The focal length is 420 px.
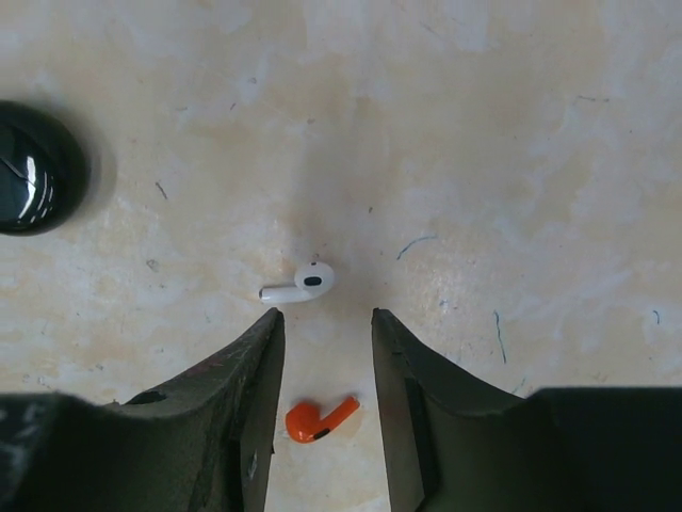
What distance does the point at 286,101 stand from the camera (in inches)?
6.20

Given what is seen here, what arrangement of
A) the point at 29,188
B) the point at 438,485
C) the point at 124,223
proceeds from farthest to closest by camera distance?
the point at 124,223 → the point at 29,188 → the point at 438,485

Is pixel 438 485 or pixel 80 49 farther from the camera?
pixel 80 49

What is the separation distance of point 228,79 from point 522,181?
0.392 feet

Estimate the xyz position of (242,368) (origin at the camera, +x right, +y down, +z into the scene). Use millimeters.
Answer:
(-21, 24, 90)

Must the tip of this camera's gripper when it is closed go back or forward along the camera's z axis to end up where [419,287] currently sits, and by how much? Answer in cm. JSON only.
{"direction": "forward", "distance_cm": 2.4}

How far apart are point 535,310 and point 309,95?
126mm

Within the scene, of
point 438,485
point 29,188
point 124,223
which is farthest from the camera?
point 124,223

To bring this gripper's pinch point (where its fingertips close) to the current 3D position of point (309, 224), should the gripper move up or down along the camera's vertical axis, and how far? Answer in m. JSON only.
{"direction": "up", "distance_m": 0.034}

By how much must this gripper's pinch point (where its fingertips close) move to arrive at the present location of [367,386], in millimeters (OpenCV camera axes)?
(15, 36, 34)

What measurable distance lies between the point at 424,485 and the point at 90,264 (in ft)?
0.534

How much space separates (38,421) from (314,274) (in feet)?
0.449

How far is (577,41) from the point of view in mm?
151

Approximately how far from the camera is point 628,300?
0.173 m

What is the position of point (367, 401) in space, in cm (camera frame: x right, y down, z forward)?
(1.2, 6.3, 18.5)

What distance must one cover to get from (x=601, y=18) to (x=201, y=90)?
14.9 centimetres

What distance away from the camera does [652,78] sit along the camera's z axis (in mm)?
154

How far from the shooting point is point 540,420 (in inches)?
1.45

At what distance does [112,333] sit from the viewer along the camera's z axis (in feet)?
0.589

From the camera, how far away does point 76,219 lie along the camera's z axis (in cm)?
16.9

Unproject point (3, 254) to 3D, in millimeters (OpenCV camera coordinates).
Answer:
(-141, -2, 172)

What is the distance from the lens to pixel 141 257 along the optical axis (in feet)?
0.564

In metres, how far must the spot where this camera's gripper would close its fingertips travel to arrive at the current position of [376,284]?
0.032

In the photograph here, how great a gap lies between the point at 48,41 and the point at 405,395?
17.8 centimetres

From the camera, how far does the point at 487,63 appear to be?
0.504ft

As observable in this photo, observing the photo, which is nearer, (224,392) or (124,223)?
(224,392)

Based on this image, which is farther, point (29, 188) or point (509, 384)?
point (509, 384)
